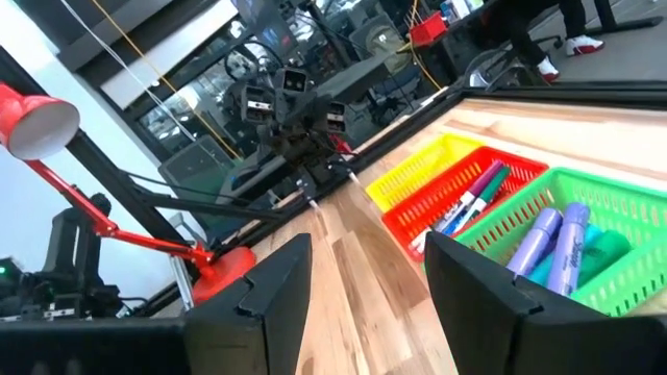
gripper centering move for the purple marker located at <564, 275> (inches; count left and up as positive): (-5.8, -3.3)
approach-axis distance from the gripper tips to the purple marker located at <564, 275> (inches): 4.0
fingertip distance (the green basket located at <628, 207>) (inches): 9.4
the red basket located at <424, 206> lateral side vs the fingertips: right
